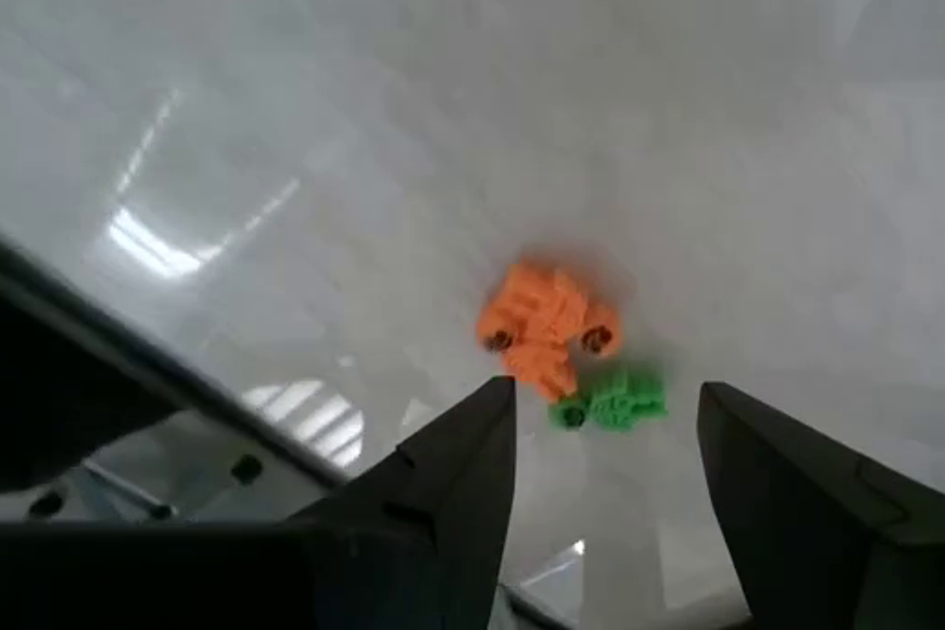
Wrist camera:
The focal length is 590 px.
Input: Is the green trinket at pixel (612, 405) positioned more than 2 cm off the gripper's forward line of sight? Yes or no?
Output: Yes
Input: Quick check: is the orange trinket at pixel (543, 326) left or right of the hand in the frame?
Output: Left
